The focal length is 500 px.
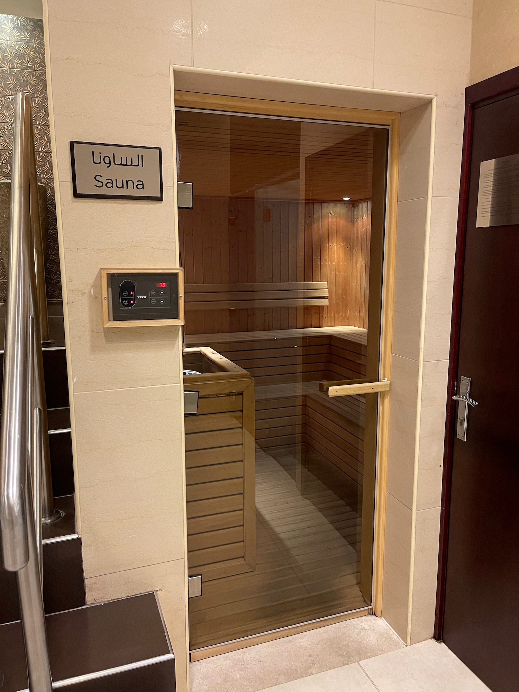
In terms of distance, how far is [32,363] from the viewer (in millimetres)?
1246

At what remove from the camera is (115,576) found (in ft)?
5.29

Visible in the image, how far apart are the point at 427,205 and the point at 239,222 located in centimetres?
67

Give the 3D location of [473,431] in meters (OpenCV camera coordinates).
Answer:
(0.78, 0.31, 1.83)

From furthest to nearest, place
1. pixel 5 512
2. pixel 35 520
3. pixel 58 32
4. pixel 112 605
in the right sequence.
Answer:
pixel 112 605
pixel 58 32
pixel 35 520
pixel 5 512

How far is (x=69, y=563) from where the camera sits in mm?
1505

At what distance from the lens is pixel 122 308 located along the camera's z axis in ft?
4.80

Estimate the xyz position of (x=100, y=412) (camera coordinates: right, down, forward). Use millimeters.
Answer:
(-483, 202, 1521)

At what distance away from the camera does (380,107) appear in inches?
71.1

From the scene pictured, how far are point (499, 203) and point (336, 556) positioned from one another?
155 centimetres

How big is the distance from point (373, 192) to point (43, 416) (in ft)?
4.76

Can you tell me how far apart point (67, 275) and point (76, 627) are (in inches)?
40.6

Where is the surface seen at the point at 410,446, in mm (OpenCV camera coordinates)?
(588, 390, 1944)

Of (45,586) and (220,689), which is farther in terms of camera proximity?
(220,689)

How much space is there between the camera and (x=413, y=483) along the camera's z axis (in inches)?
76.0

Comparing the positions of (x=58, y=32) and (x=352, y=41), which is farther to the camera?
(x=352, y=41)

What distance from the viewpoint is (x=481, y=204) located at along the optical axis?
5.67 feet

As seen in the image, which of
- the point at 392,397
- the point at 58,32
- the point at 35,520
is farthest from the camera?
the point at 392,397

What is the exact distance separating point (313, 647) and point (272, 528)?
51 cm

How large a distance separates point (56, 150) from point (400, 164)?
1.23 m

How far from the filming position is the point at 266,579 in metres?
2.06

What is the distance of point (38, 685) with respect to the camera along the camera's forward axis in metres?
1.01
